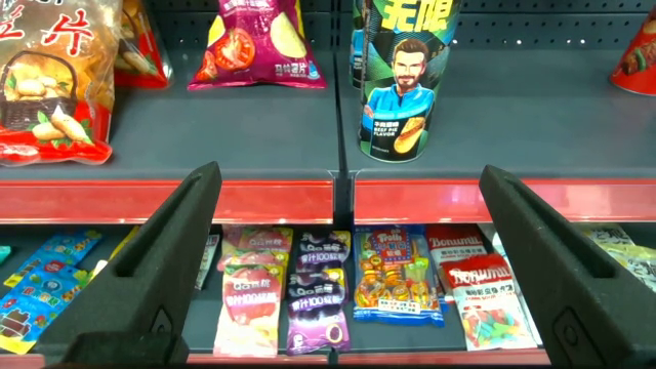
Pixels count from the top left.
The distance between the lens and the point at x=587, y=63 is 0.47 m.
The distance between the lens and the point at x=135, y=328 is 0.07 m.
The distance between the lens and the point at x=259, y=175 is 0.29 m.
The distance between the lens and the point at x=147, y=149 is 0.32 m.
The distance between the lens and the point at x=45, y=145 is 0.30 m.
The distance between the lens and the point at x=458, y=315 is 0.62 m.
